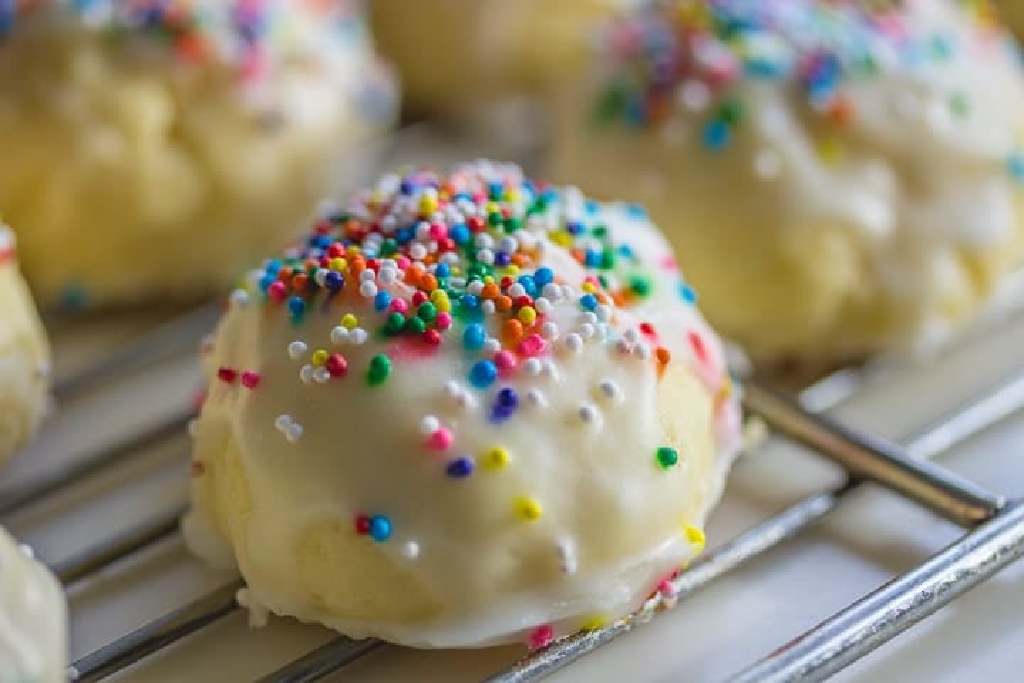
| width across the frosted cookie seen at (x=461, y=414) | 43 millimeters. |
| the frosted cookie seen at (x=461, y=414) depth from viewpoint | 166 millimeters. |
